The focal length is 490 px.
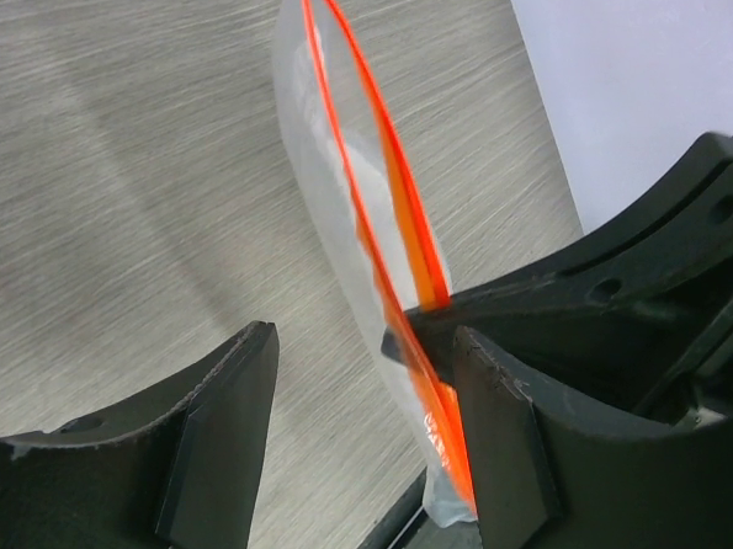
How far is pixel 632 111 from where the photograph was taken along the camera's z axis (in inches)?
22.01

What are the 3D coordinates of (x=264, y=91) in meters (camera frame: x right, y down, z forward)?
(-0.074, -0.133, 0.353)

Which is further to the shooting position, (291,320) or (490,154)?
(490,154)

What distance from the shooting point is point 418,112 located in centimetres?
44.8

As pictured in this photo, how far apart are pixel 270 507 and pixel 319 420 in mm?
70

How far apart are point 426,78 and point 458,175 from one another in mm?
97

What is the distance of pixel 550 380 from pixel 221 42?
32.8 centimetres

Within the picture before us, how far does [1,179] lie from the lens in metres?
0.257

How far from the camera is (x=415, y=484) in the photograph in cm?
43.8

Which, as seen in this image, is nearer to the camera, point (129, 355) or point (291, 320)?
point (129, 355)

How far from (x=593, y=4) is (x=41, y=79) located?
0.540m

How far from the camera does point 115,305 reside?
0.289 meters

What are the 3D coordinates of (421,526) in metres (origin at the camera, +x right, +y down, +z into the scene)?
(0.051, 0.232, 0.440)

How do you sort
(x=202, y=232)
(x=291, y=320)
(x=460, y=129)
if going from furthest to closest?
(x=460, y=129) → (x=291, y=320) → (x=202, y=232)

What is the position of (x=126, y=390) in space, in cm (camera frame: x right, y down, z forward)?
(-14.5, 7.0, 29.1)

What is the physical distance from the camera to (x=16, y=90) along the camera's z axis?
0.263 m

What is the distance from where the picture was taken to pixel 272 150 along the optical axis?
35.6 centimetres

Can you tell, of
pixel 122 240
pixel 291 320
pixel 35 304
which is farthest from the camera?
pixel 291 320

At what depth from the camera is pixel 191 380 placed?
9.8 cm

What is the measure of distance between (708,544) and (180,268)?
310 mm

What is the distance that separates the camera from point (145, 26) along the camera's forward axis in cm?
30.4

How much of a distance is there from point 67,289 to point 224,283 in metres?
0.093

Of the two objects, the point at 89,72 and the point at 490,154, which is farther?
the point at 490,154
